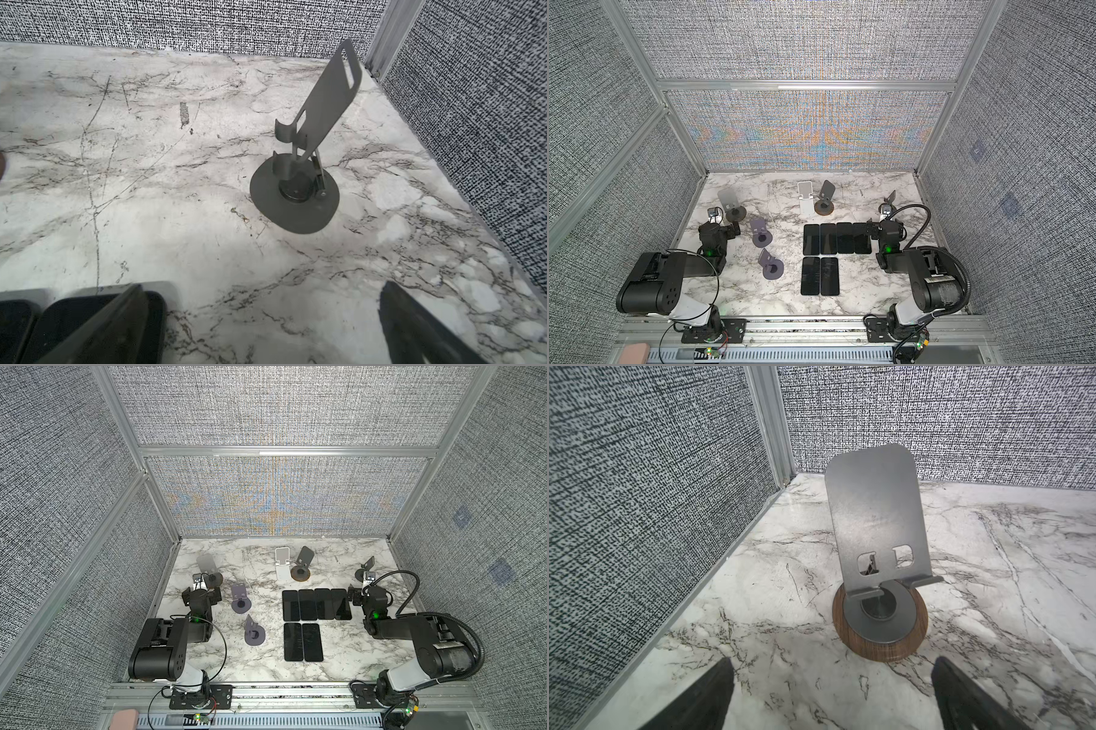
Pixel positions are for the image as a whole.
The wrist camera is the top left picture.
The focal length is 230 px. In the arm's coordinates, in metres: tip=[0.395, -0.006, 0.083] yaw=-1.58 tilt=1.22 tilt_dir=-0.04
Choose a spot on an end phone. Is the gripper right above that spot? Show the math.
End phone: at (64, 317)
Where the gripper would land: (244, 332)
Offset right in the picture ≈ -0.107 m
Offset up in the picture ≈ 0.005 m
Picture right, in the arm's axes = (cos(yaw), sin(yaw)) = (cos(-1.58), sin(-1.58)) = (-0.009, -1.000)
Picture up, in the arm's axes = (-sin(yaw), cos(yaw)) = (1.000, -0.009)
Move = offset right × picture right + offset up × picture up = -0.107 × (-0.009, -1.000) + 0.005 × (1.000, -0.009) = (0.006, 0.107) m
New position = tip + move = (0.395, -0.006) + (0.006, 0.107) = (0.401, 0.101) m
Length of the move = √(0.006² + 0.107²) = 0.107 m
Lined up (within 0.02 m)? 0.107 ≥ 0.02, so no
